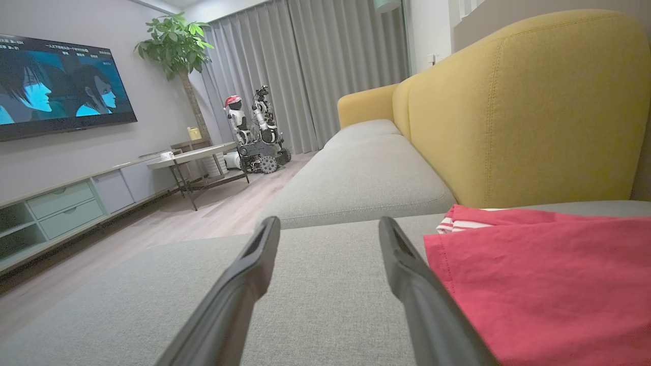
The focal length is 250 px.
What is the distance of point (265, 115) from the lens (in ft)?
9.615

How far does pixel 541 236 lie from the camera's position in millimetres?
213

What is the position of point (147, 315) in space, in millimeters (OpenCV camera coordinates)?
(-245, 153, 337)

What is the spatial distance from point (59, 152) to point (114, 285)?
2.301 m

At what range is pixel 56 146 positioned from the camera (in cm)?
186.7

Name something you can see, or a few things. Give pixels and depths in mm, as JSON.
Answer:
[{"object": "low drawer cabinet", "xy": [61, 208], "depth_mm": 1660}]

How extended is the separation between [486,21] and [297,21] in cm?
292.5

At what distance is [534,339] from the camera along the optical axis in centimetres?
17.3

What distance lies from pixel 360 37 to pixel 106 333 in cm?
377.3

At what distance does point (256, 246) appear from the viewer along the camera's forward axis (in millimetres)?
96

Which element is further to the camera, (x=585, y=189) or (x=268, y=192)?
(x=268, y=192)

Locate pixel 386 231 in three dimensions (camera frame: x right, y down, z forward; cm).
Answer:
(2.4, 1.1, 10.0)

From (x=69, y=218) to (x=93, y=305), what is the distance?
1.931 m

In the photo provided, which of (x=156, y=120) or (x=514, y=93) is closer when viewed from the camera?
(x=514, y=93)

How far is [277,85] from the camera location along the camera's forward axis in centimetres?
360.3

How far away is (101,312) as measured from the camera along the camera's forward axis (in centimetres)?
37.1

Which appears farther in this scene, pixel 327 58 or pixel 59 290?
pixel 327 58

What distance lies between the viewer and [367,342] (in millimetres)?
229
